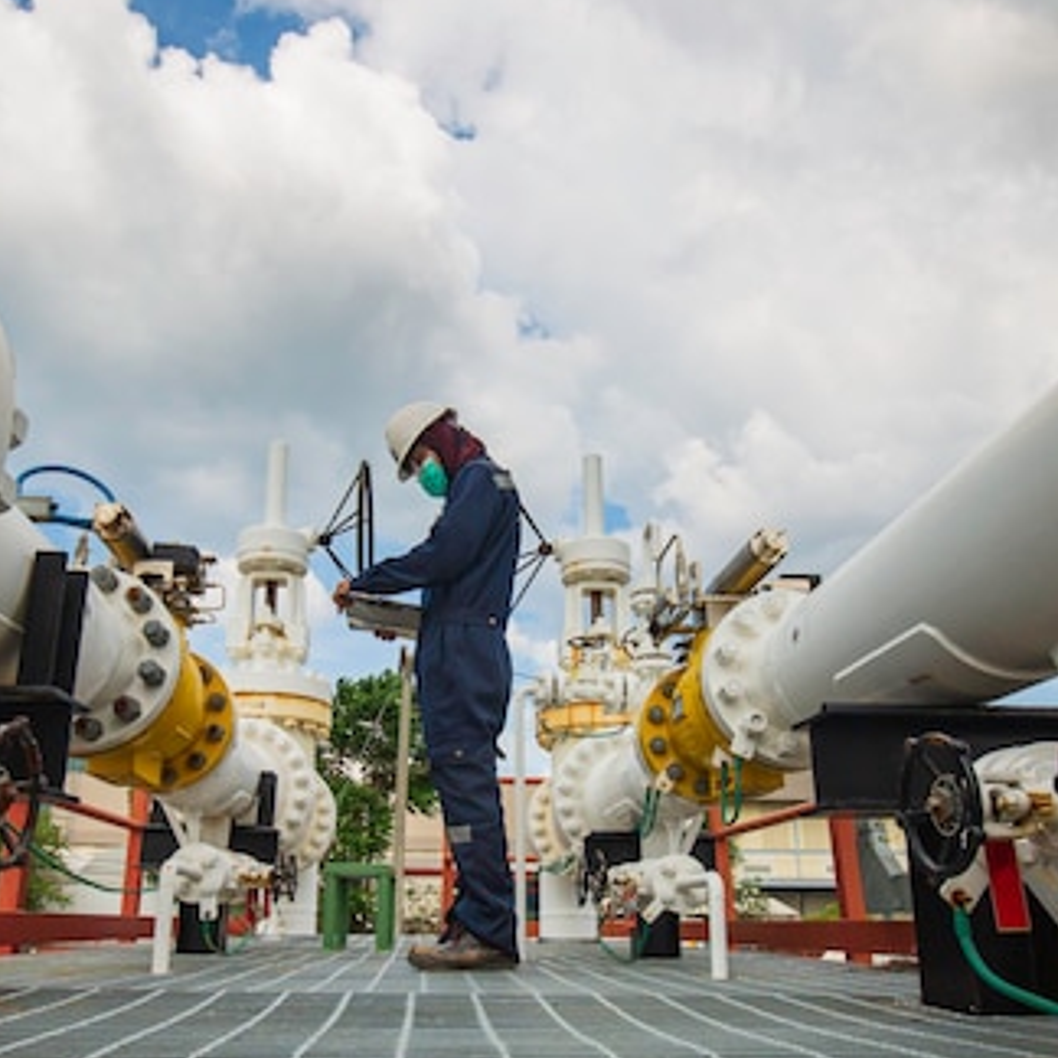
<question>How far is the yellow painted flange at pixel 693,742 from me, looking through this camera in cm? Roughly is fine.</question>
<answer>413 cm</answer>
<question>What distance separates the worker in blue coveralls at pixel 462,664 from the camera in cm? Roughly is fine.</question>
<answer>411 cm</answer>
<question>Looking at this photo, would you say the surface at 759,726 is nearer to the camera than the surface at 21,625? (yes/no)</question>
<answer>No</answer>
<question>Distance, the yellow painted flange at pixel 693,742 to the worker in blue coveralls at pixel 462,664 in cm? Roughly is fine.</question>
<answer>78 cm</answer>
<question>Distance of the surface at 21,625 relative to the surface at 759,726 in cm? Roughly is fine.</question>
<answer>198 cm</answer>
